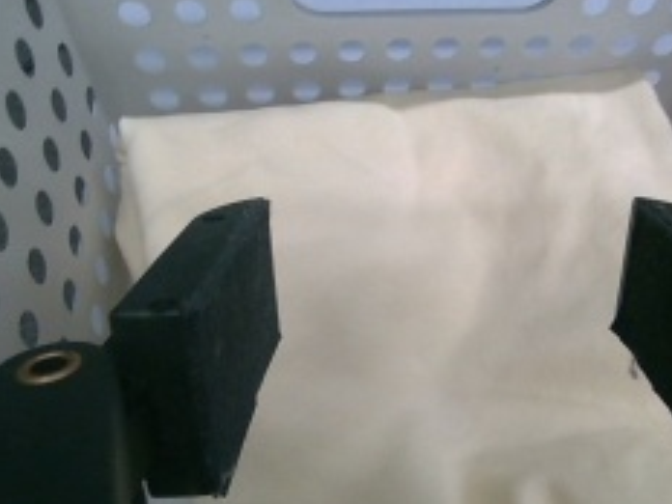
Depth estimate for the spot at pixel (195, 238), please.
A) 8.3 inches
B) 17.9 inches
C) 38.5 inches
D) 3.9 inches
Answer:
D
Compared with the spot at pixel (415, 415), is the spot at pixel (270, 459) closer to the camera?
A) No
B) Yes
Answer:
B
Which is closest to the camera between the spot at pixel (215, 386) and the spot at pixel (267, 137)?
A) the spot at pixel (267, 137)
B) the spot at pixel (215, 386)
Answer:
B
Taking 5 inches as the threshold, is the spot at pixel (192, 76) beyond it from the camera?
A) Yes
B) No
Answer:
A
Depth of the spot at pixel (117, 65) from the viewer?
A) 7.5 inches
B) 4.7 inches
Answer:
A
